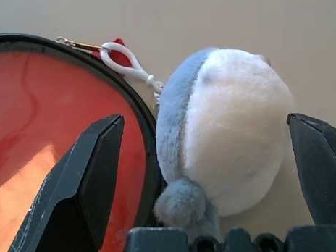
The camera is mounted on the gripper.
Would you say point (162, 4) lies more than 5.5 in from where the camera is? yes
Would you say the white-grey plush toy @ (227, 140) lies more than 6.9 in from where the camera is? no
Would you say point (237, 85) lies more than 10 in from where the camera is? no
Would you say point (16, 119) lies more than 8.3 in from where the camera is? no
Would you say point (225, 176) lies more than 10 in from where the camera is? no
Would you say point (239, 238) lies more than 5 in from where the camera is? no
